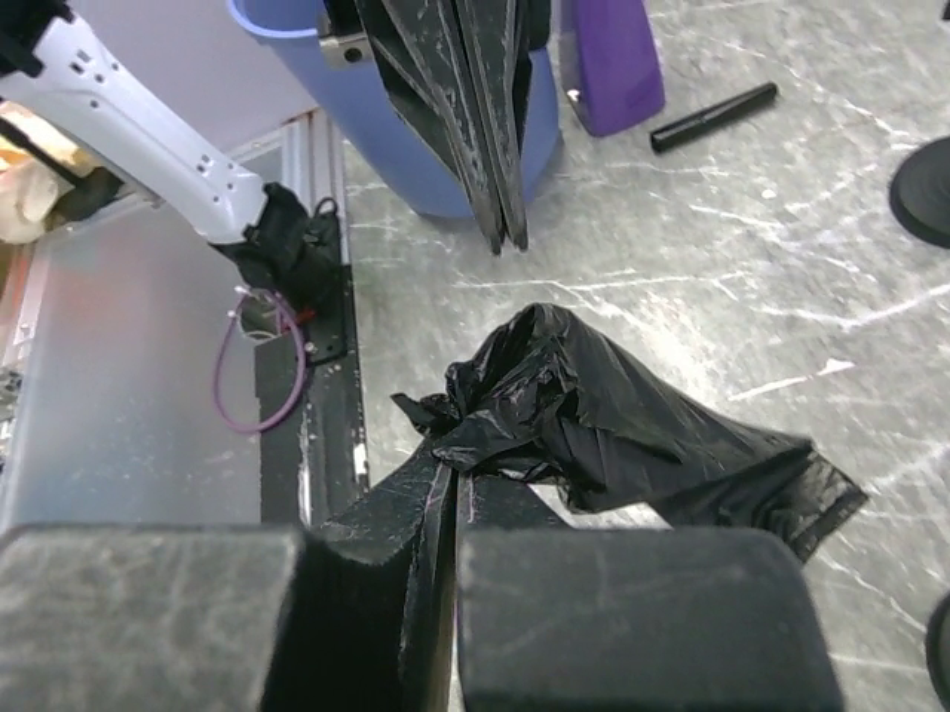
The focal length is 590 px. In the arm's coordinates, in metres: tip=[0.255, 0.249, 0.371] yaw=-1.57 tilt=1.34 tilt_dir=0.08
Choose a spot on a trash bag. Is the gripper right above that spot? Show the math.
Trash bag: pixel (532, 407)
Going straight down, the gripper lands at: (622, 567)
Gap right in the image ≈ 0.016 m, after correcting for the viewing angle (in raw pixels, the point is left of the landing spot)
Gap up in the image ≈ 0.005 m
Image right, in the arm's axes = (cos(yaw), sin(yaw)) = (cos(-1.57), sin(-1.57)) = (0.001, -1.000)
Image up, in the arm's axes = (-sin(yaw), cos(yaw)) = (1.000, 0.001)
Move = gap right · image right + gap up · image up = 0.016 · (0.001, -1.000) + 0.005 · (1.000, 0.001) = (0.005, -0.016) m
New position = tip + move = (0.255, 0.249) + (0.005, -0.016) = (0.260, 0.233) m
Length of the move = √(0.005² + (-0.016)²) = 0.017 m
Lined up (within 0.02 m)? 0.017 < 0.02, so yes
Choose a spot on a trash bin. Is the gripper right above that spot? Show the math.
Trash bin: pixel (351, 95)
Going straight down, the gripper lands at: (622, 567)
Gap right in the image ≈ -0.160 m
Gap up in the image ≈ 0.340 m
Image right, in the arm's axes = (cos(yaw), sin(yaw)) = (cos(-1.57), sin(-1.57)) = (0.001, -1.000)
Image up, in the arm's axes = (-sin(yaw), cos(yaw)) = (1.000, 0.001)
Move = gap right · image right + gap up · image up = -0.160 · (0.001, -1.000) + 0.340 · (1.000, 0.001) = (0.340, 0.160) m
New position = tip + move = (0.255, 0.249) + (0.340, 0.160) = (0.595, 0.409) m
Length of the move = √(0.340² + 0.160²) = 0.376 m
Lined up (within 0.02 m)? 0.376 ≥ 0.02, so no
